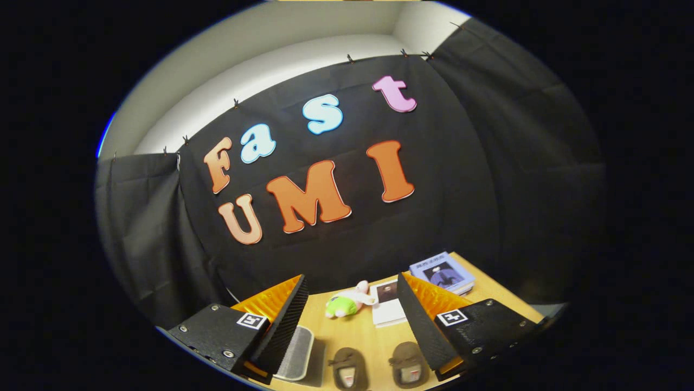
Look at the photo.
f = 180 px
**Question:** What is the depth value of the blue book at [442, 273]?
**Answer:** 19 in

**Question:** camera to the spot at pixel [334, 194] longer than camera to the spot at pixel [333, 304]?
**Answer:** yes

**Question:** Depth of the table at [358, 332] from the viewer?
**Answer:** 18 in

